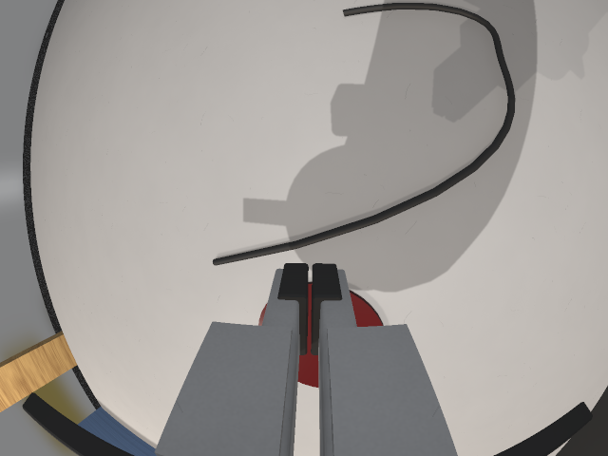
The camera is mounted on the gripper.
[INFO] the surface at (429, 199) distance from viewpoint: 14.1 centimetres
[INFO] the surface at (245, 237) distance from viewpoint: 18.6 centimetres
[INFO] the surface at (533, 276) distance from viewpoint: 12.9 centimetres
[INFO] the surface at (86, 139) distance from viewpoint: 23.6 centimetres
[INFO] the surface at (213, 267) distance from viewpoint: 20.0 centimetres
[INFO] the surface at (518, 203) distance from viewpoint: 12.6 centimetres
